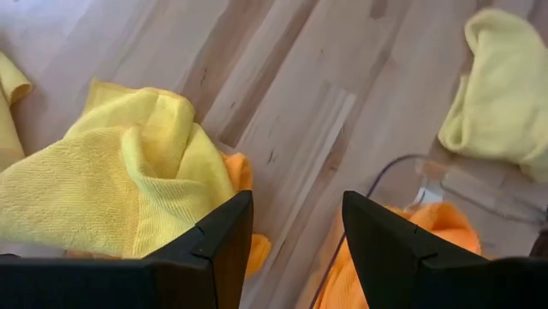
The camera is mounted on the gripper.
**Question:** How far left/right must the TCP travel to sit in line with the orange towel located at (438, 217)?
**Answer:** right by 11.6 centimeters

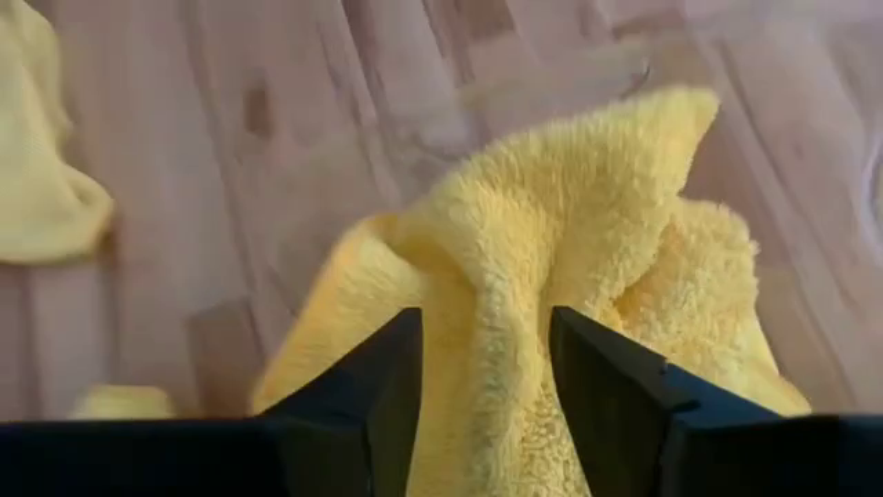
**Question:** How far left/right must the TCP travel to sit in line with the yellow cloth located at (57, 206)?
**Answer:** left by 22.9 centimeters

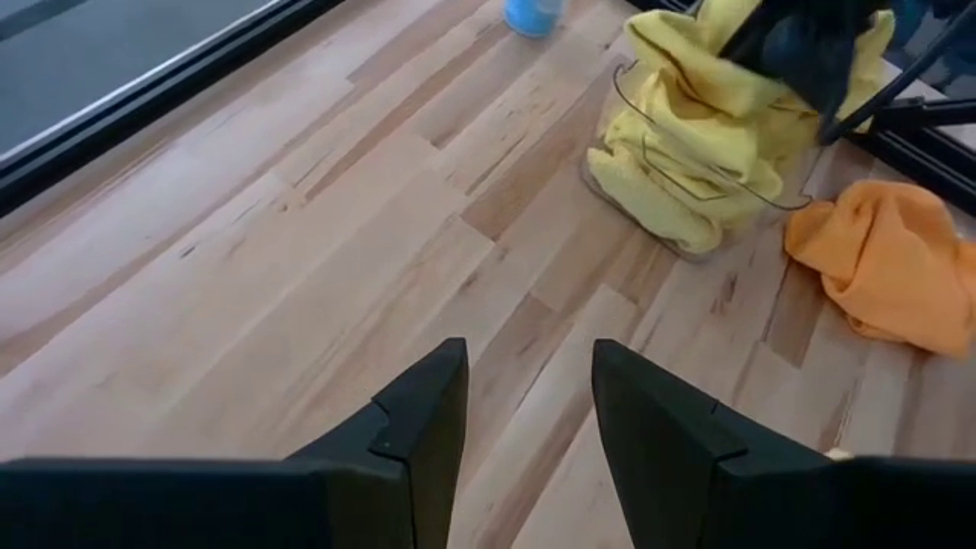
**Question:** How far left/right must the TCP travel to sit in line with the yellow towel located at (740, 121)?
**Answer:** right by 17.2 centimeters

